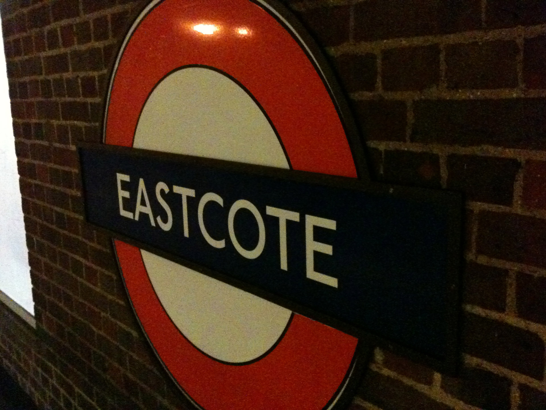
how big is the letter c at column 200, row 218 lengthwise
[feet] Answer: roughly 0.4 feet
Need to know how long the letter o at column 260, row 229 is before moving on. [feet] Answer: roughly 0.4 feet
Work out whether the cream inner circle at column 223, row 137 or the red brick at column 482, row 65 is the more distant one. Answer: the cream inner circle
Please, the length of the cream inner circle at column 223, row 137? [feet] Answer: roughly 2.0 feet
